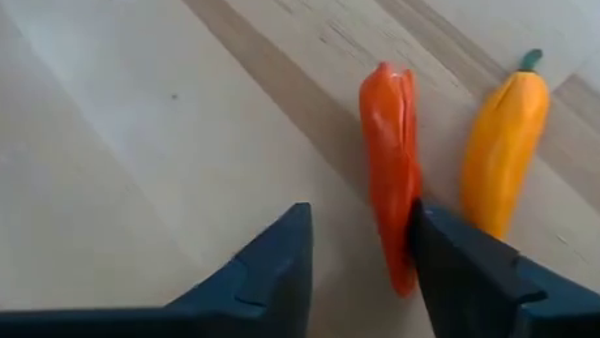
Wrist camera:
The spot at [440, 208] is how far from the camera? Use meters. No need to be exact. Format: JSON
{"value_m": 0.10}
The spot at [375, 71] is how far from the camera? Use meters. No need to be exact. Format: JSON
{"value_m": 0.11}
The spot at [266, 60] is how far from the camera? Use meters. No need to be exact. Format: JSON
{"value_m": 0.12}
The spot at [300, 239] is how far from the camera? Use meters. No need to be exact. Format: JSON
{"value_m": 0.08}
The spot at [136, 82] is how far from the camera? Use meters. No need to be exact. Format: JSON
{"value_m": 0.13}
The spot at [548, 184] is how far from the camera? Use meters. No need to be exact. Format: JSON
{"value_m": 0.11}
